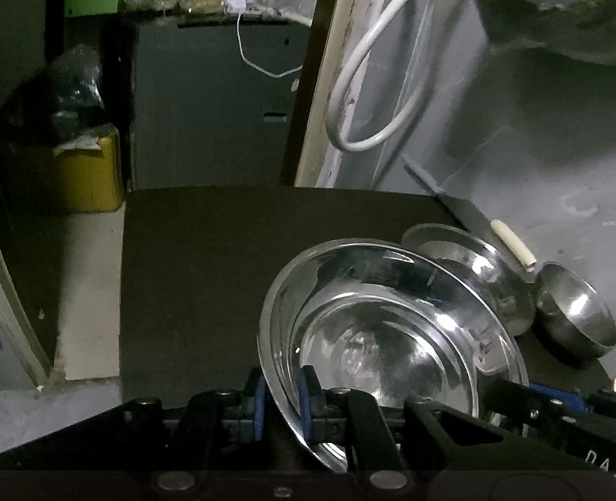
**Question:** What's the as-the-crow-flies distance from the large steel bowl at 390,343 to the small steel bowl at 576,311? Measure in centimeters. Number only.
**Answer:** 29.9

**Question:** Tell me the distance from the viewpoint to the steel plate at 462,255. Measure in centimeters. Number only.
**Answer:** 37.9

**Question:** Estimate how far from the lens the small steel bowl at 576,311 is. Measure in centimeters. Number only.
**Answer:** 33.7

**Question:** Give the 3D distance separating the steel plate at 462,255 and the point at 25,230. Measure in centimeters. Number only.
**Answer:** 168.3

